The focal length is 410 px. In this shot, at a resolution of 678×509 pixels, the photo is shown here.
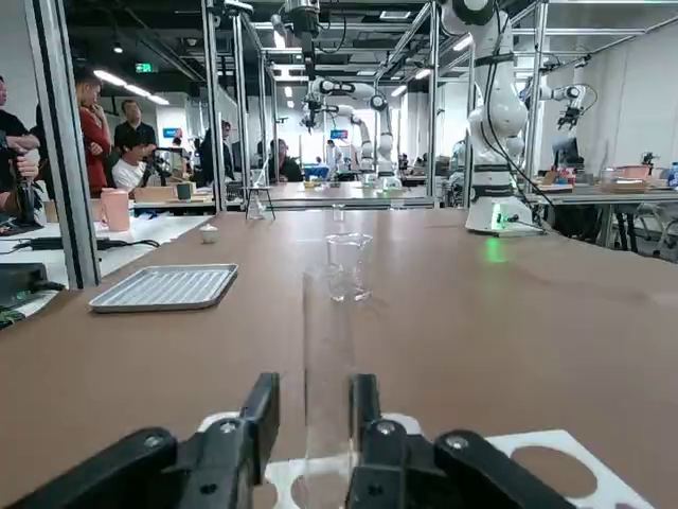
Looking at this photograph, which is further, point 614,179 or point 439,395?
point 614,179

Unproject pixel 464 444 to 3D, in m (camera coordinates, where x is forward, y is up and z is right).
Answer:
(0.098, -0.044, 0.030)

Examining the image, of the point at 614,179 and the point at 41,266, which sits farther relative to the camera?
the point at 614,179

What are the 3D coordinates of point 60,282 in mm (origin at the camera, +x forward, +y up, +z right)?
(804, -44, -552)

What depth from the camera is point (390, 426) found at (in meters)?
0.11

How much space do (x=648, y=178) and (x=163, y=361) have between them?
145.14 inches

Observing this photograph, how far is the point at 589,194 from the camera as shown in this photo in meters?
2.81

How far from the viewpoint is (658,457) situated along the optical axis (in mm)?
304

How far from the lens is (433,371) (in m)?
0.44

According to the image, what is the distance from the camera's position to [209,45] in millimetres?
1829

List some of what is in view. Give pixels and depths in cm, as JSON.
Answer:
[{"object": "test tube", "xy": [325, 372], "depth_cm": 13.0}]

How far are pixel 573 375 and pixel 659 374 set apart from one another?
87 millimetres

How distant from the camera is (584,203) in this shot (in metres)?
2.68

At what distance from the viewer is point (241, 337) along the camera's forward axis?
1.726ft

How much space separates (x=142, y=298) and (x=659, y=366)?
70.9cm

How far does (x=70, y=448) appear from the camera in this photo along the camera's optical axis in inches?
12.69

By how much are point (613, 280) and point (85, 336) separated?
870 millimetres

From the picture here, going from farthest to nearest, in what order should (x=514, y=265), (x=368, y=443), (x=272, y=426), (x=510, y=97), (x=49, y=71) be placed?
(x=510, y=97) > (x=514, y=265) > (x=49, y=71) > (x=272, y=426) > (x=368, y=443)
